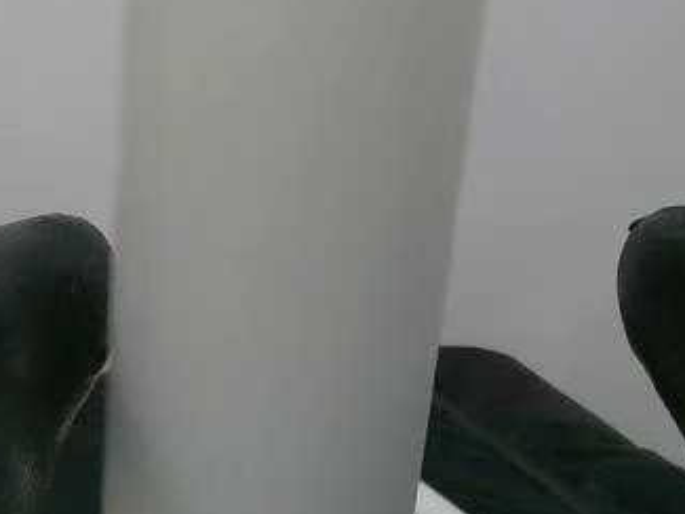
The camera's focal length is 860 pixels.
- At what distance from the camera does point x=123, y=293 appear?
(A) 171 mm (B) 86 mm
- B
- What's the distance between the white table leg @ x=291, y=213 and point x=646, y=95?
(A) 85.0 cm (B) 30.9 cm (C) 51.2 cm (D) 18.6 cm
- A
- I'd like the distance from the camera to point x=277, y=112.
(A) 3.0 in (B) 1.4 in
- A
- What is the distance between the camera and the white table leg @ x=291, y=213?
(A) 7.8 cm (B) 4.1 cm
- A
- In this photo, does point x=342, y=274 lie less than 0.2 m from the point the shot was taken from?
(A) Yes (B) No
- A
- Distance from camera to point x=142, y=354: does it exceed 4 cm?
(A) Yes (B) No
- A
